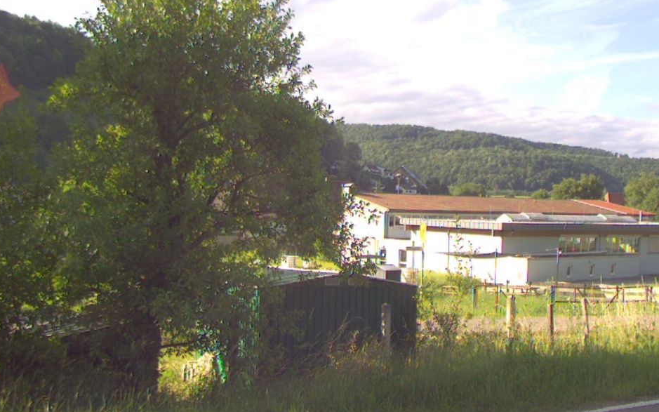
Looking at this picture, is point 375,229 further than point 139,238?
Yes

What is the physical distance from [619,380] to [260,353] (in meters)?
3.79

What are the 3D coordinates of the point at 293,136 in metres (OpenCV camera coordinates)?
(-0.40, -0.70, 7.33)

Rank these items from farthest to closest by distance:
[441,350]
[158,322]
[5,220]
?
1. [441,350]
2. [5,220]
3. [158,322]

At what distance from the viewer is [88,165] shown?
6547 millimetres

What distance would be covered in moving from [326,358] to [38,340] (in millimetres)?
3038

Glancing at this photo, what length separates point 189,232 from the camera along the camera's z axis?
24.1ft

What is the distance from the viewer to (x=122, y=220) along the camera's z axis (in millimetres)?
6133

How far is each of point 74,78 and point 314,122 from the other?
2480mm

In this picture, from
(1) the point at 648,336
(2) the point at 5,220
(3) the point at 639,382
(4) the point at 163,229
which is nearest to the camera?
(4) the point at 163,229

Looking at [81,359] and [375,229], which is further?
[375,229]

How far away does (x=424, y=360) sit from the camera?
696cm

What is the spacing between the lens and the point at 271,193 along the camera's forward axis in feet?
22.6

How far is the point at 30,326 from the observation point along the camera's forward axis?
23.3 ft

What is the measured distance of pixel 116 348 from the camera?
6.31 m

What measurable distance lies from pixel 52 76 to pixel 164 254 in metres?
2.38

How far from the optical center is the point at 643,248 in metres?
68.3

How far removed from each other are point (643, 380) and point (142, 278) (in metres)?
5.29

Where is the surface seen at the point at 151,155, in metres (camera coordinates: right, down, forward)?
(-1.88, -0.51, 7.25)

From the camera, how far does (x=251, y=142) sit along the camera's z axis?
7797 millimetres

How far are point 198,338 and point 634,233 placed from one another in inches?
2662

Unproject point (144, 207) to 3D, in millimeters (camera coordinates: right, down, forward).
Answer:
(-1750, 13, 6473)

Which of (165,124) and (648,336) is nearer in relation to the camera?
(165,124)
